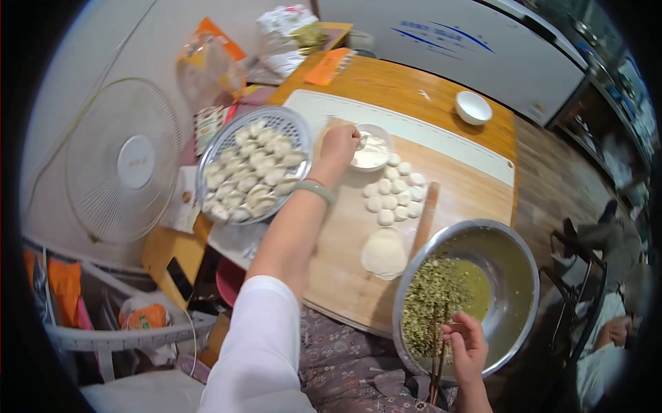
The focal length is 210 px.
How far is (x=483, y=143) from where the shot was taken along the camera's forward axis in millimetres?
563

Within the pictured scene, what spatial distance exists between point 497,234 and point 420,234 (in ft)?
0.588

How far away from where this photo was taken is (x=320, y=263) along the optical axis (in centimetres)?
47.8

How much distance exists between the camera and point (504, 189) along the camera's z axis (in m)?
0.492

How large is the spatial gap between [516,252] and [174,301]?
3.521ft

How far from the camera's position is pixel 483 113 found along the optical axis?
1.943ft

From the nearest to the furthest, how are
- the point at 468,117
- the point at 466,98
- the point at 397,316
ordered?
1. the point at 397,316
2. the point at 468,117
3. the point at 466,98

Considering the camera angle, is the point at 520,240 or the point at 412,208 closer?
the point at 520,240

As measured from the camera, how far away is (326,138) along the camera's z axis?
38.8cm

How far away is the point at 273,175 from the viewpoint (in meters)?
0.422

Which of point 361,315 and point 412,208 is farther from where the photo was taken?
point 412,208

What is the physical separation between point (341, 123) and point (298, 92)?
23.3 centimetres

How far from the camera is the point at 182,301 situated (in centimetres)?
54.9

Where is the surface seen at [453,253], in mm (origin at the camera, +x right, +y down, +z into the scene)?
(251, 117, 429)

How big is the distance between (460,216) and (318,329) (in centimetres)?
43.9

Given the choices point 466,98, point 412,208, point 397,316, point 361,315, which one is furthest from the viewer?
point 466,98

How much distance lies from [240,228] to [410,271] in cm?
43.7

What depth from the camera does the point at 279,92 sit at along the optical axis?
704 millimetres

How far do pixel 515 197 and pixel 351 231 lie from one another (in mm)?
520

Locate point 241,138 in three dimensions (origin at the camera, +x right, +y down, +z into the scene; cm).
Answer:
(-25.8, -16.0, 47.3)

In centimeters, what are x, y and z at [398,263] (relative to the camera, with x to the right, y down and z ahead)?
(12.3, 13.8, 45.5)

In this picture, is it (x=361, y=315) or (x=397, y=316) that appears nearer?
(x=397, y=316)

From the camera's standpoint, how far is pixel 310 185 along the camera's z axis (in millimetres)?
333
